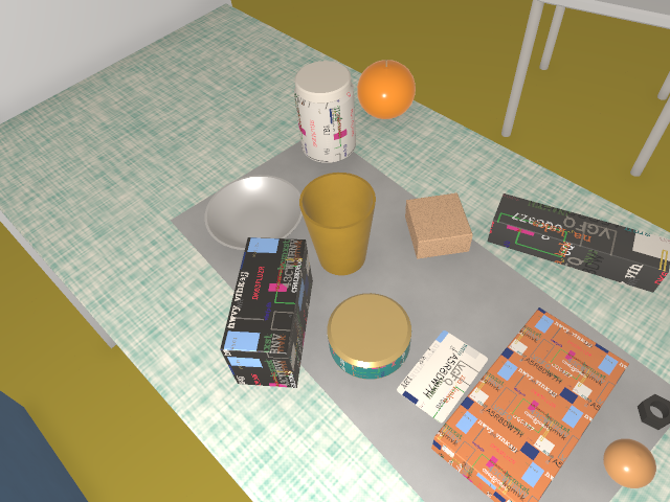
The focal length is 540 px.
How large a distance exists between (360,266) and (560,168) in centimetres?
115.8

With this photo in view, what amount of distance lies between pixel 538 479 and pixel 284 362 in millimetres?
236

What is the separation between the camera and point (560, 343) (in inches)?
20.18

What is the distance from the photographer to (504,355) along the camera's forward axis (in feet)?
1.67

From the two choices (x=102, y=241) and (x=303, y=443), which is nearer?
(x=303, y=443)

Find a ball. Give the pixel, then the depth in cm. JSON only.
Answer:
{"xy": [629, 463], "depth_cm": 44.3}

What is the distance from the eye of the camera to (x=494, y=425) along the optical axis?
1.543 ft

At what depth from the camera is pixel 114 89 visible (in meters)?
0.87

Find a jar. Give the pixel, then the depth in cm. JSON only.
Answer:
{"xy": [326, 111], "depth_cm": 65.6}

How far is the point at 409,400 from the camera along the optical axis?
0.53 meters

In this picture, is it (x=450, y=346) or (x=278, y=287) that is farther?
(x=450, y=346)

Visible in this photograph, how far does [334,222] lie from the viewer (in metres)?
0.63

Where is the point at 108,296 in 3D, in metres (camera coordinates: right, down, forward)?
(-0.263, 0.053, 0.623)

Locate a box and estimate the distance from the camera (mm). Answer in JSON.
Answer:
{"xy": [581, 243], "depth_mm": 577}

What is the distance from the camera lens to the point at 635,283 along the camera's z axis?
0.58 meters

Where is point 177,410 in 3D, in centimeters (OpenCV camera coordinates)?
(-15.7, 15.9, 53.5)

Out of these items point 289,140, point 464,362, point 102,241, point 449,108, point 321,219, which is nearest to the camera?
point 464,362

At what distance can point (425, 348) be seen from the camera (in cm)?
55.8

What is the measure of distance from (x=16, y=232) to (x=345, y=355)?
729 mm

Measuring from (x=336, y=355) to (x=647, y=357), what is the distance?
31.1 centimetres
